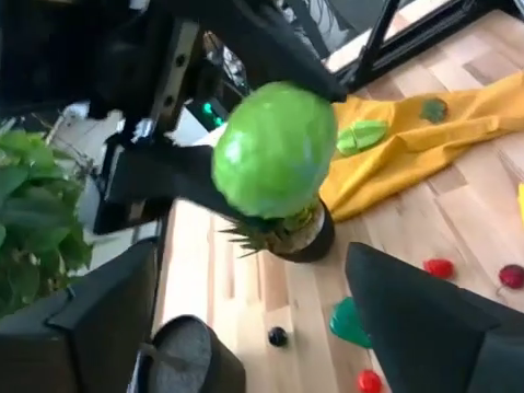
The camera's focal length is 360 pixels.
Question: Move the jaws to point at the green toy cabbage at [276, 146]: how far each way in m? Round it.
Answer: The offset is 0.01 m right and 0.03 m up.

